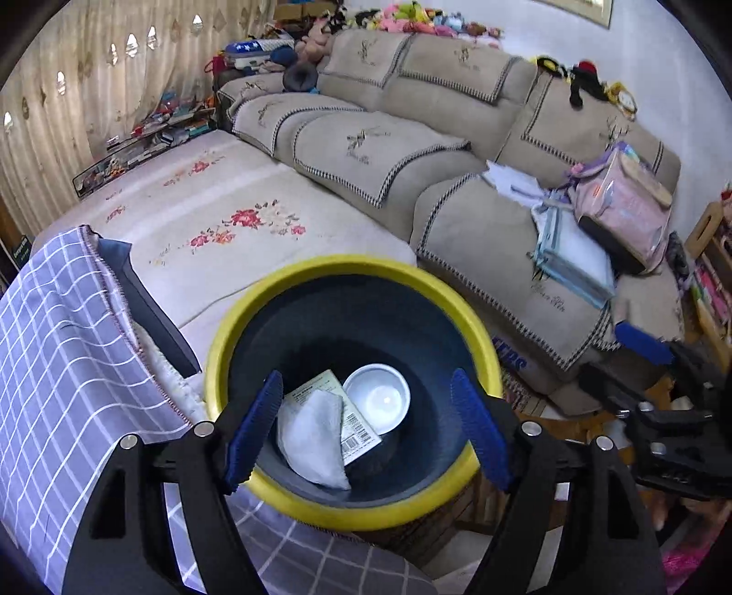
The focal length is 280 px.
Tell me the distance from the camera to point (461, 187).
A) 54.4 inches
B) 29.9 inches
C) 16.4 inches
D) 99.0 inches
Answer: B
dist point (536, 136) to point (461, 187)?
A) 67.1 inches
B) 38.1 inches
C) 21.6 inches
Answer: C
Now find how far point (298, 467) is from point (371, 82).
A) 39.5 inches
B) 68.6 inches
C) 119.1 inches
D) 206.9 inches
Answer: B
Tell me which of point (352, 371) and point (298, 467) sits nearer to the lens.
A) point (352, 371)
B) point (298, 467)
Answer: B
How far into the scene is point (239, 316), counting from the camera?
A) 17.4 inches
B) 8.4 inches
Answer: B
